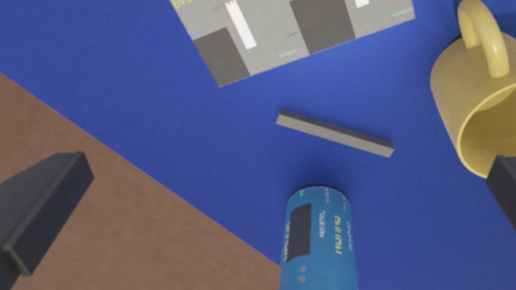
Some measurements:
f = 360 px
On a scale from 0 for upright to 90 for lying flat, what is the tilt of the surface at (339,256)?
0 deg

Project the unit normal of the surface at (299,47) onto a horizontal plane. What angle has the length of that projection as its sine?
0 deg

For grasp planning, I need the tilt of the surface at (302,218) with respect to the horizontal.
90 deg

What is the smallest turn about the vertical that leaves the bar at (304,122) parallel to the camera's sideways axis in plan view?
15 deg

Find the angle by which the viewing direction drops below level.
52 deg

